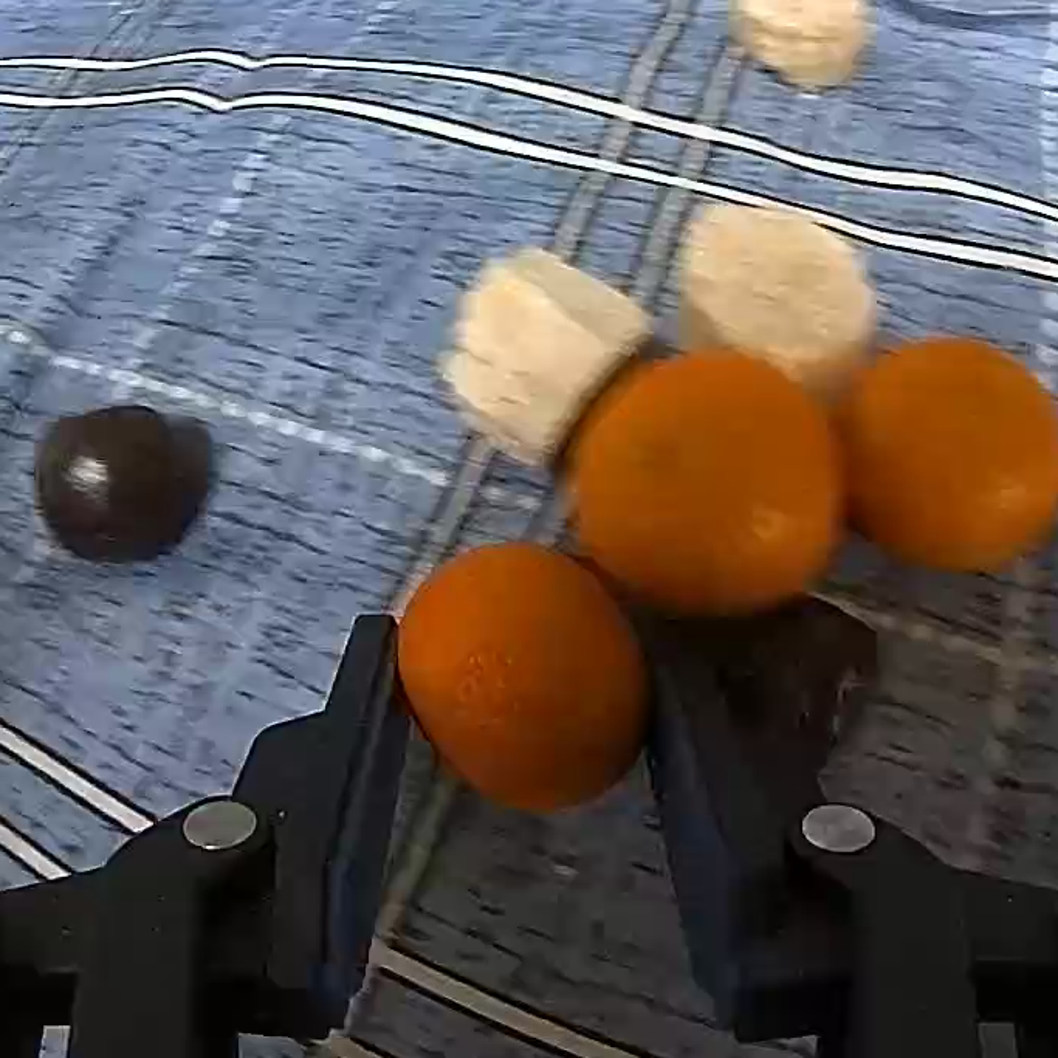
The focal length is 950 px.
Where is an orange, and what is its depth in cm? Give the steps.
Pixel: (524, 671)
Opposite edges: (466, 551), (583, 801)
Size in the image = sqrt((583 - 466)^2 + (801 - 551)^2) = 276 px
True size: about 3.2 cm
Distance from the camera = focal length * true size / size in the image = 950 * 3.2 / 276 = 11.0 cm
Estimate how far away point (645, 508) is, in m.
0.116
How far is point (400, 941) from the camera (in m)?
0.113
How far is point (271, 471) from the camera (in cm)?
15.3
